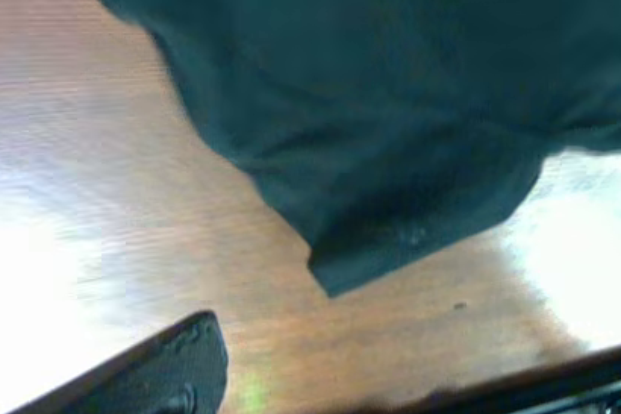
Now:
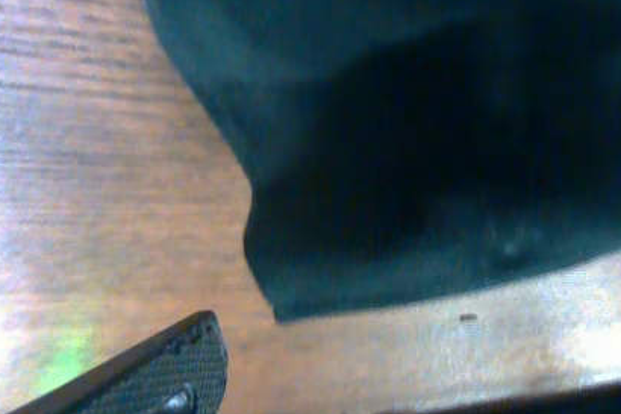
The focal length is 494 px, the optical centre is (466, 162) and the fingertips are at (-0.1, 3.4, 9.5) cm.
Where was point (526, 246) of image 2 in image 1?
[419, 238]
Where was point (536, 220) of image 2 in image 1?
[420, 224]
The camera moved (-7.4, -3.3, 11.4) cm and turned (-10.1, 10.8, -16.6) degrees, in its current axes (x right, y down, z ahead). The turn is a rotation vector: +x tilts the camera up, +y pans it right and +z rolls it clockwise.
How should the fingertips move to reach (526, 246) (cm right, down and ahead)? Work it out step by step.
Match in image 1: (419, 238)
Lens distortion: small
With the camera's turn undone = (419, 238) rotated by (10.1, -10.8, 16.6) degrees = (316, 122)
Shift in x = 316 - 526 = -210 px
Pixels from centre = 316 - 466 = -150 px
Depth = (focal length * move right - pixels from centre * move ahead) / shift = (494 * (-7.4) - (-150) * 11.4) / (-210) = (-3655.6 - (-1710)) / (-210) = -1945.6 / (-210) = 9.3 cm
Right of the camera = (x - centre x) * depth / focal length = (526 - 466) * 9.3 / 494 = 1.1 cm
Down from the camera = (y - centre y) * depth / focal length = (246 - 162) * 9.3 / 494 = 1.6 cm
From the fingertips = (right, down, depth) - fingertips = (1.1, 1.6, 9.3) - (-0.1, 3.4, 9.5) = (1.2, -1.8, -0.2) cm
Would closing now pinch that exact spot? maybe
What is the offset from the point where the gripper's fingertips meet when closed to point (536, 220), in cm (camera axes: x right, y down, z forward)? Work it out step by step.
Match in image 1: (420, 224)
Lens distortion: small
With the camera's turn undone = (420, 224) rotated by (10.1, -10.8, 16.6) degrees = (321, 108)
Shift in x = 321 - 536 = -215 px
Pixels from centre = 321 - 466 = -145 px
Depth = (focal length * move right - pixels from centre * move ahead) / shift = (494 * (-7.4) - (-145) * 11.4) / (-215) = (-3655.6 - (-1653)) / (-215) = -2002.6 / (-215) = 9.3 cm
Right of the camera = (x - centre x) * depth / focal length = (536 - 466) * 9.3 / 494 = 1.3 cm
Down from the camera = (y - centre y) * depth / focal length = (220 - 162) * 9.3 / 494 = 1.1 cm
From the fingertips = (right, down, depth) - fingertips = (1.3, 1.1, 9.3) - (-0.1, 3.4, 9.5) = (1.4, -2.3, -0.2) cm
Would closing now pinch that exact spot? no
